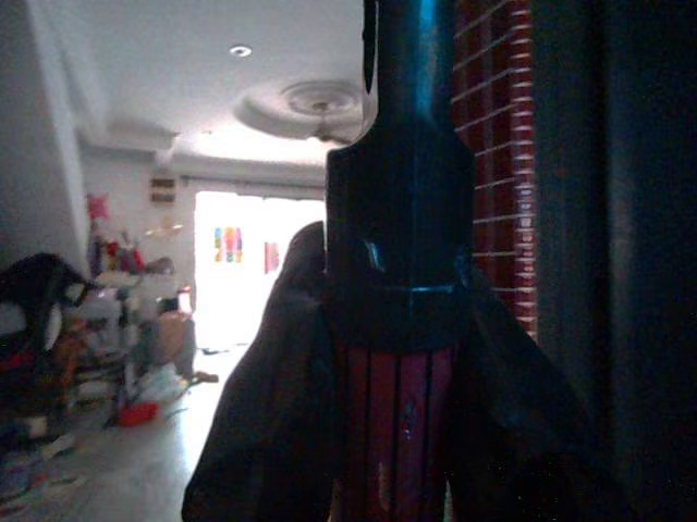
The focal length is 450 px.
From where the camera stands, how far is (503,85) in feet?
1.910

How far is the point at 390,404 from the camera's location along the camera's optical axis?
0.064 meters

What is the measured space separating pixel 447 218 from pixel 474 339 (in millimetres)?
19

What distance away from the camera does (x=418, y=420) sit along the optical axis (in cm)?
6.5

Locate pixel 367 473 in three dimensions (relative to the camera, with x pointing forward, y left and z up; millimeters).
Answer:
(68, -2, -33)

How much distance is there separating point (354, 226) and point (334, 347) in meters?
0.019

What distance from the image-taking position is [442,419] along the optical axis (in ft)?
0.218

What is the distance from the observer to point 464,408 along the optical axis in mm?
65

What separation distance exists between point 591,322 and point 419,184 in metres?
0.578

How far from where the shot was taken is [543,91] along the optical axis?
1.824 feet

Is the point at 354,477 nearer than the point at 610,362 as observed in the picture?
Yes

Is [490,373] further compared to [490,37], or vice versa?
[490,37]

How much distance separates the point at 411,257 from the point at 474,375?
0.065 feet

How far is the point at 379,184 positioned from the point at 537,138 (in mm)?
560

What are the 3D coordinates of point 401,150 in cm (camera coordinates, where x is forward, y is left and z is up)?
(6.1, -0.7, 1.5)

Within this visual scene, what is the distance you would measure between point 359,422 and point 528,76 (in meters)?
0.595

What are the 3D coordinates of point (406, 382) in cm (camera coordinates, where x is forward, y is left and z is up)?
(6.4, -0.8, -1.7)

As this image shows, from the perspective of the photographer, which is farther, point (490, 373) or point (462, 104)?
point (462, 104)

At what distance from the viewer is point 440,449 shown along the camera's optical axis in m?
0.067

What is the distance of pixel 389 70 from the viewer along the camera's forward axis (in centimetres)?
6.3

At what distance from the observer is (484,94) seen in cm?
61.5
